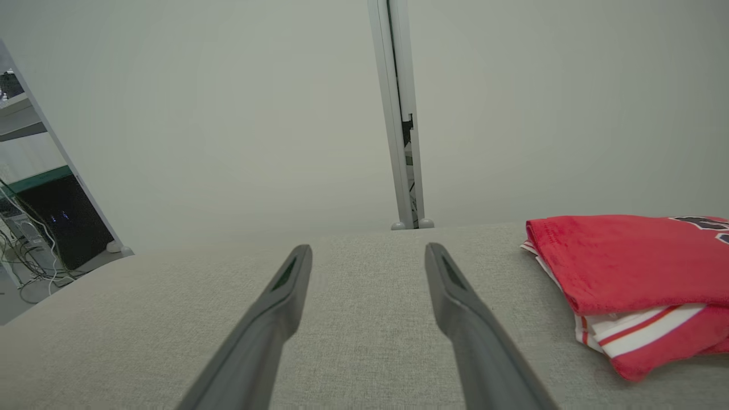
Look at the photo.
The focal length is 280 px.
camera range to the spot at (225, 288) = 36.7 cm
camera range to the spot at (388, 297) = 29.1 cm
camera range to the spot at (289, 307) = 8.2 cm
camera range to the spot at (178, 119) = 69.9 cm
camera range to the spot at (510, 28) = 51.0 cm
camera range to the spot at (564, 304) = 24.5 cm
